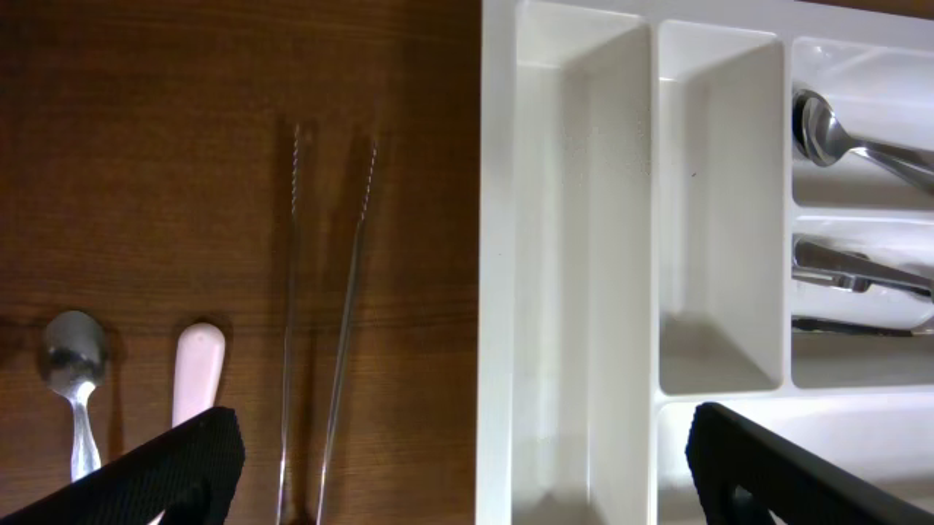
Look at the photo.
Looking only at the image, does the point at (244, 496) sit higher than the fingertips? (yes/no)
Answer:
no
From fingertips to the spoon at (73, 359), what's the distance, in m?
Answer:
roughly 0.234 metres
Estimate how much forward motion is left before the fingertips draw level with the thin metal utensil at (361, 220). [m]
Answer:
roughly 0.174 metres
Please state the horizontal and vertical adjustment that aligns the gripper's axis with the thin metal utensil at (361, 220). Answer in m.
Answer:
0.058 metres to the left; 0.021 metres down
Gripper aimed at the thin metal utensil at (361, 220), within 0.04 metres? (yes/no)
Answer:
no
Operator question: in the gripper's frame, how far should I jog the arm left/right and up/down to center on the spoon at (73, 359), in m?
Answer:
0.192 metres to the left; 0.070 metres down
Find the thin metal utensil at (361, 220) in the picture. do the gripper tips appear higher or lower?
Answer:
lower
